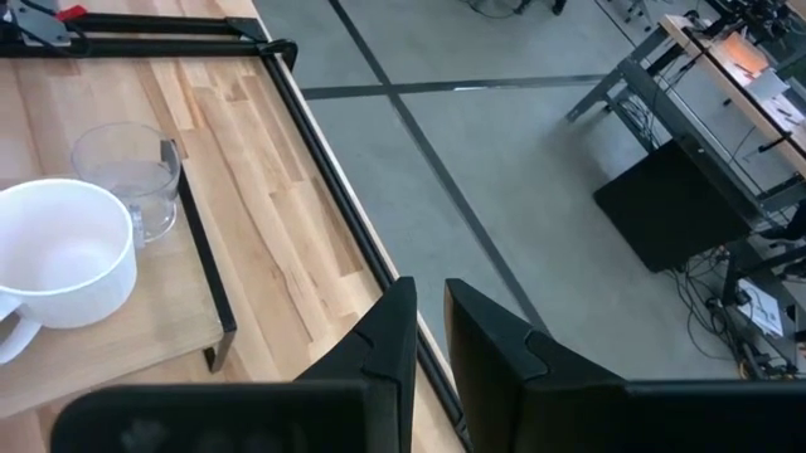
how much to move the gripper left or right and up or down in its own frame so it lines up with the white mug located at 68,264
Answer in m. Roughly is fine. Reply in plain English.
The gripper should go 0.26 m left and 0.08 m down.
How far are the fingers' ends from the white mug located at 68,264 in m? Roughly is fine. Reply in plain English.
It measures 0.32 m.
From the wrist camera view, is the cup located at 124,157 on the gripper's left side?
yes
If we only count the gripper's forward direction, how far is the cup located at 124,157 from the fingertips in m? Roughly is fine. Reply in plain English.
0.26 m forward.
